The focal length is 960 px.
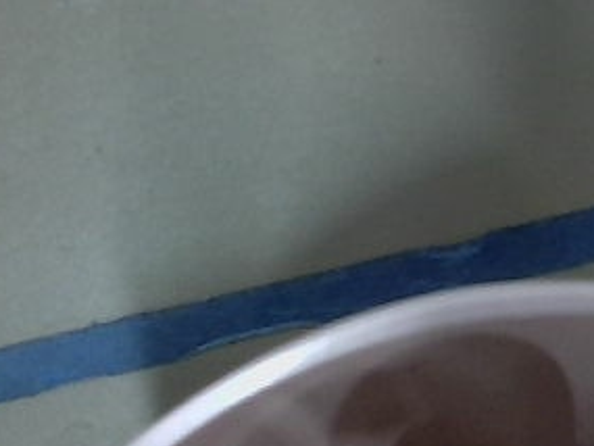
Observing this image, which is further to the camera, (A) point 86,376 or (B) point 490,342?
(A) point 86,376

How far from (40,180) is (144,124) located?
0.02m

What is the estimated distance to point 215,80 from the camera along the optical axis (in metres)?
0.17

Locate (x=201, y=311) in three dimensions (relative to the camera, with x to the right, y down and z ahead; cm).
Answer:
(-1.7, 1.6, 17.7)

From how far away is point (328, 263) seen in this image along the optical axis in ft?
0.57

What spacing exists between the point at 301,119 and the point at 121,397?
0.06 metres

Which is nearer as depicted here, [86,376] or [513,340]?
[513,340]

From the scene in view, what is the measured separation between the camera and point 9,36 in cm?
17.4

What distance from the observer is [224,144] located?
172 millimetres

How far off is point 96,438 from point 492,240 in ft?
0.27

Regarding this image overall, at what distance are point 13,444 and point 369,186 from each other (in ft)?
0.27

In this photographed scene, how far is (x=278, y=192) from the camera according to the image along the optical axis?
0.17m

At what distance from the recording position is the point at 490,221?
16.9 cm

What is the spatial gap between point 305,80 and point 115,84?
0.03 meters

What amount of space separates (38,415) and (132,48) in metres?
0.07

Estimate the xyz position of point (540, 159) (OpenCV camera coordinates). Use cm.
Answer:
(4.3, -1.1, 16.6)

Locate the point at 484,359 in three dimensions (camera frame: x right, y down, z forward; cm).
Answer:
(3.1, 2.3, 15.9)

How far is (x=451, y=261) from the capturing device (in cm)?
17.1

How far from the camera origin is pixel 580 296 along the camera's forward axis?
0.516 feet

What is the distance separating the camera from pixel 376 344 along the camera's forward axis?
15.7 centimetres
